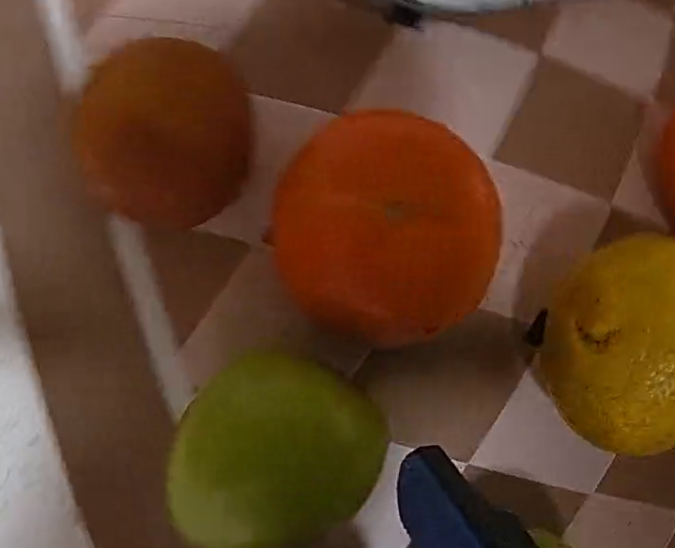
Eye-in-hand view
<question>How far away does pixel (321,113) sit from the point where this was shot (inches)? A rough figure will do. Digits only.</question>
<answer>7</answer>
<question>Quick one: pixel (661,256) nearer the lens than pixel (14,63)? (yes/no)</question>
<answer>yes</answer>
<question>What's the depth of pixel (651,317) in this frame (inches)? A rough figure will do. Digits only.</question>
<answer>5</answer>
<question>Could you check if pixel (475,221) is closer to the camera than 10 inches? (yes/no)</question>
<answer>yes</answer>
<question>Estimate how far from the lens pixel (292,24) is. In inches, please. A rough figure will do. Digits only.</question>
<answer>7</answer>
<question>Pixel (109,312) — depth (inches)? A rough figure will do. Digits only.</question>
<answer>6</answer>
